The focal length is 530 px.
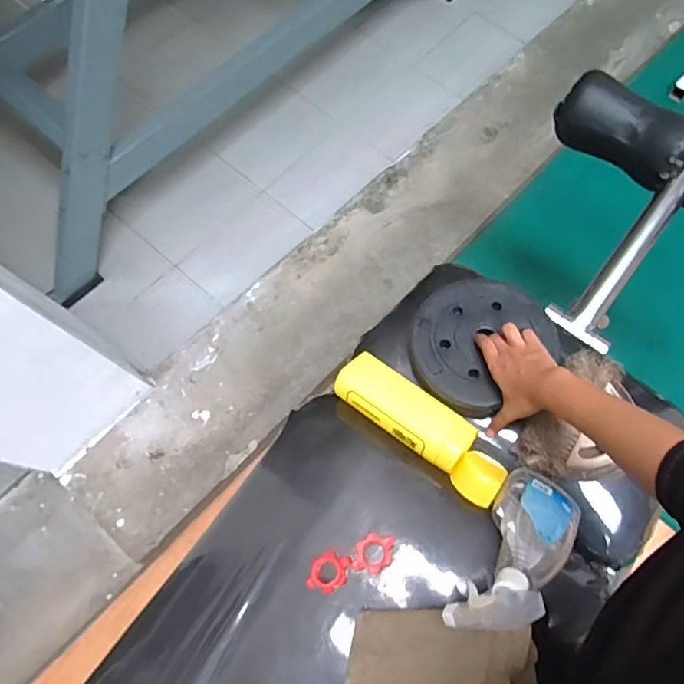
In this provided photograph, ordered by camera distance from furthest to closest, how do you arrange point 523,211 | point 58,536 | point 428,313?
point 523,211 → point 58,536 → point 428,313

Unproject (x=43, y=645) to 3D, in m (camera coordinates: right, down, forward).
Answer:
(-0.630, 0.665, 1.222)

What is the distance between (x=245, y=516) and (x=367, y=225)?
100.1 cm

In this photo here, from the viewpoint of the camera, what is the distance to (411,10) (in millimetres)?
2164

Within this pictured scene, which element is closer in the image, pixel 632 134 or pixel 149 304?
pixel 632 134

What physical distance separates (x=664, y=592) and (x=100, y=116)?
63.99 inches

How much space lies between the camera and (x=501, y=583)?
1.522 feet

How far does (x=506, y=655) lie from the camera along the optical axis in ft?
1.647

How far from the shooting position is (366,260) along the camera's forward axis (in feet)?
4.827

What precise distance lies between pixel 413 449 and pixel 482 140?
1245mm

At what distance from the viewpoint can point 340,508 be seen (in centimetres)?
67.1

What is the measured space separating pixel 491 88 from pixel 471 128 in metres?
0.151

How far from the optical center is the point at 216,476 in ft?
4.168

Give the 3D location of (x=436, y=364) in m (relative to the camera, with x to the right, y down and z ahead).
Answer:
(0.125, 0.031, 0.651)

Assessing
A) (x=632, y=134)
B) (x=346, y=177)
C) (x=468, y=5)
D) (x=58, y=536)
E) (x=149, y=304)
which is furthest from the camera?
(x=468, y=5)

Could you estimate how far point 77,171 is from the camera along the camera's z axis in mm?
1568

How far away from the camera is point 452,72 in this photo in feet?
6.607

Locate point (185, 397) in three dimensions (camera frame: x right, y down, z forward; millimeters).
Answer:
(-361, 142, 1346)

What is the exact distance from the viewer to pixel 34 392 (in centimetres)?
111.8

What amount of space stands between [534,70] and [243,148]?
101.7cm

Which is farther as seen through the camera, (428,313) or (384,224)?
(384,224)

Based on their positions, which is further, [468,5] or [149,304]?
[468,5]

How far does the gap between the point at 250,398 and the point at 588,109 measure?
95.6 centimetres
